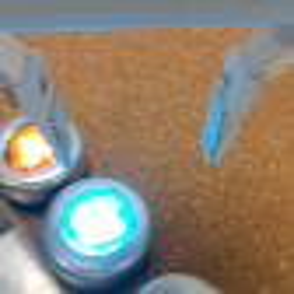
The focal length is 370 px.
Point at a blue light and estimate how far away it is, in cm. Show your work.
Pixel: (96, 222)
Opposite edges: (61, 222), (134, 222)
Apparent size = 134 - 61 = 73 px
Physical size ≈ 4.4 cm
Depth = focal length · physical size / apparent size = 370 · 4.4 / 73 = 22.3 cm
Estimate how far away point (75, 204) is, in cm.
22.9
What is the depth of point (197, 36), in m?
0.388
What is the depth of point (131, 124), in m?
0.320
